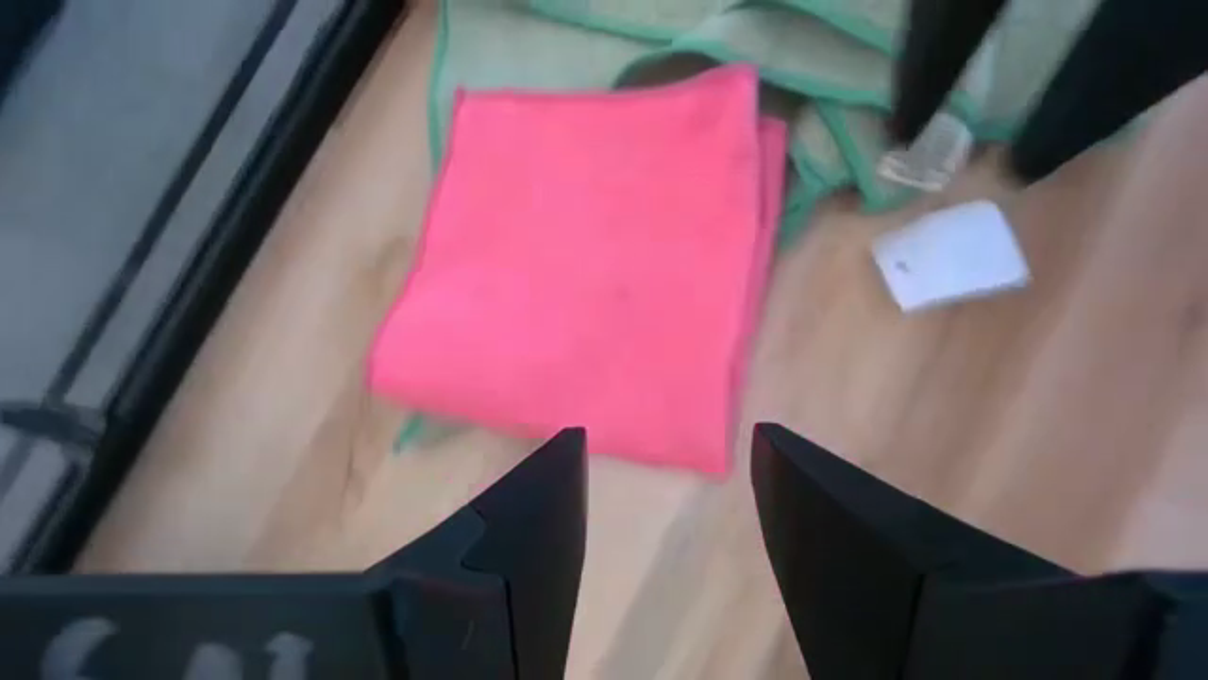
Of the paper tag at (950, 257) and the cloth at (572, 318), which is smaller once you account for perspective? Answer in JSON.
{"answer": "paper tag"}

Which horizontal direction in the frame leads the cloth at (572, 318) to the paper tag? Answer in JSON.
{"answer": "right"}

